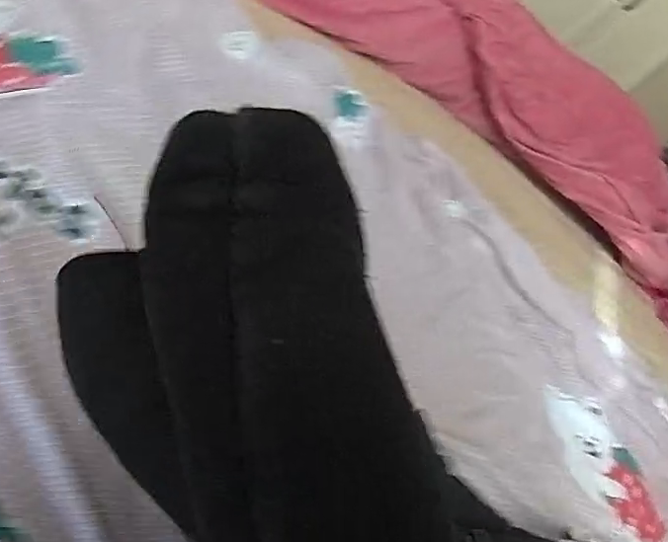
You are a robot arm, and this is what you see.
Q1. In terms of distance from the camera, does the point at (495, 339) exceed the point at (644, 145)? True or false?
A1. false

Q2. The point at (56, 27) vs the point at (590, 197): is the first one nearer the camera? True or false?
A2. true

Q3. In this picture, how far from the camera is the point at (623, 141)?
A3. 41.4 inches

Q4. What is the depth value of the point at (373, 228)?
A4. 18.0 inches

